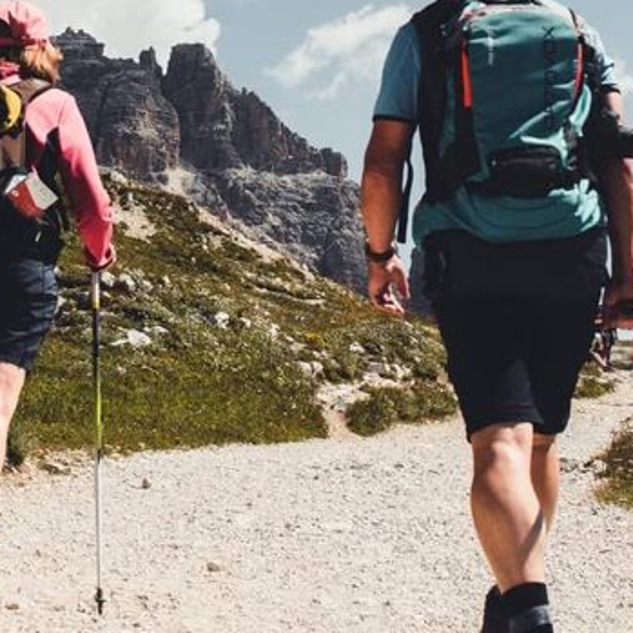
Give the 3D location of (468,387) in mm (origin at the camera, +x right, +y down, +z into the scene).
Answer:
(655, 307, 4676)

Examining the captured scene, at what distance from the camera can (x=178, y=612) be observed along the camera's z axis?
660 cm

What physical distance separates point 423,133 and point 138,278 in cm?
2262

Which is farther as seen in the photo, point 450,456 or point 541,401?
point 450,456

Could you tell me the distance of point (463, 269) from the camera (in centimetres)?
465

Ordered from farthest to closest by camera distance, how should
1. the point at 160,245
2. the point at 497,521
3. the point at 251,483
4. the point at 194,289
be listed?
the point at 160,245, the point at 194,289, the point at 251,483, the point at 497,521

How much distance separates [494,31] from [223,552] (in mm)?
5408

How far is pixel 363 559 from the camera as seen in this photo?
889cm

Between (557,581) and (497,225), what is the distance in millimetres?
4404

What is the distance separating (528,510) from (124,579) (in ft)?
12.8

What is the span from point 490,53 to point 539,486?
2.05 meters

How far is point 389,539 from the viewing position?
32.2 ft

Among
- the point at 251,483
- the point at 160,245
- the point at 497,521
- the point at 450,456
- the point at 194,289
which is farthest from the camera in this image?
the point at 160,245

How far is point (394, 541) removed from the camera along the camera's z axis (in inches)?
384

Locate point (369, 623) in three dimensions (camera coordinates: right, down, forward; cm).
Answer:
(33, 193, 673)

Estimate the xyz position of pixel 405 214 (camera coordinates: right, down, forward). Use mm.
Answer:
(398, -454, 4904)

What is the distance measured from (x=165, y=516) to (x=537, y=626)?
6.43 metres

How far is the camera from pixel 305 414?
20.2 m

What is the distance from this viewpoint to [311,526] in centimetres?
1015

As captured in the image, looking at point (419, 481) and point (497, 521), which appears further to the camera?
point (419, 481)

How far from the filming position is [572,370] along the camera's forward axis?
483 cm

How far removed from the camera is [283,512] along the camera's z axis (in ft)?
35.7

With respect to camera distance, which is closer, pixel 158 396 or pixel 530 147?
pixel 530 147
